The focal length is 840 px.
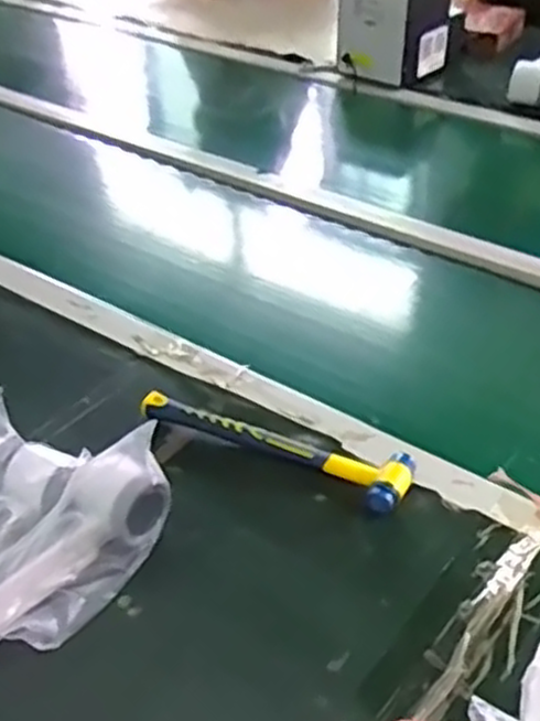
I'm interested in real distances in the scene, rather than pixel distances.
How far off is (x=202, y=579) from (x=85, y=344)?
315 mm

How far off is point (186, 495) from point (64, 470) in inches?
4.48

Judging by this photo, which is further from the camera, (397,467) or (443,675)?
(397,467)

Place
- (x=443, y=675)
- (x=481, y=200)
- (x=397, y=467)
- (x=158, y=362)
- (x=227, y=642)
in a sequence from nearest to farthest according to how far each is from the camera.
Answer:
(x=443, y=675) < (x=227, y=642) < (x=397, y=467) < (x=158, y=362) < (x=481, y=200)

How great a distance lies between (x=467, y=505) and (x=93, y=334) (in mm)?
428

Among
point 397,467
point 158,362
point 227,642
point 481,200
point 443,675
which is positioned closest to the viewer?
point 443,675

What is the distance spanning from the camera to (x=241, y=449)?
71.3 centimetres

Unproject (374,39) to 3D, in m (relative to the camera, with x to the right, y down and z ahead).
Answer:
(0.159, -0.481, 1.335)

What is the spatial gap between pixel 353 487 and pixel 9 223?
119.0cm

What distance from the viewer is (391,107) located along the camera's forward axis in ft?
4.439

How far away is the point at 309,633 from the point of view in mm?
587

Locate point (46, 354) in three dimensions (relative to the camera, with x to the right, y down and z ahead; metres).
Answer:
(-0.225, -0.003, 0.858)

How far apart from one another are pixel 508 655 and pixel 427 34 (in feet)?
3.511

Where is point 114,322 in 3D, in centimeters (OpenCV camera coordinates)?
(-16.1, -3.6, 88.1)

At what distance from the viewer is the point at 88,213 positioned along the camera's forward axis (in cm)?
146.7

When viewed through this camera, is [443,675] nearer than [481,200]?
Yes

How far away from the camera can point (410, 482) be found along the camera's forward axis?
26.32 inches

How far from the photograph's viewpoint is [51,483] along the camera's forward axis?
2.035 ft

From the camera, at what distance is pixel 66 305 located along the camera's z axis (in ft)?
2.986

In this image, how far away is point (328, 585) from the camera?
1.999 feet

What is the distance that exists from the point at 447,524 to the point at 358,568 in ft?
0.276

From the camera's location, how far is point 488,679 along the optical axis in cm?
52.8

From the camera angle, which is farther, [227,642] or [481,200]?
[481,200]
